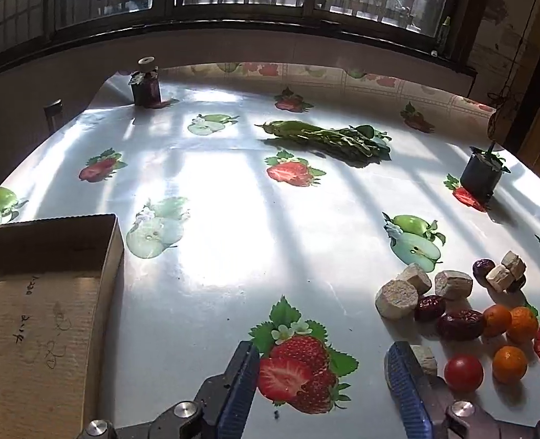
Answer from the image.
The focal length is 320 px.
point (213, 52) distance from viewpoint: 1118 millimetres.
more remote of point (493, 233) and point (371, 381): Point (493, 233).
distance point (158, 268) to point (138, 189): 133 millimetres.
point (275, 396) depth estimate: 184 millimetres.
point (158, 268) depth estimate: 264 millimetres.
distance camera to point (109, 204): 330 millimetres.
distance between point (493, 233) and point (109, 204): 478 millimetres.
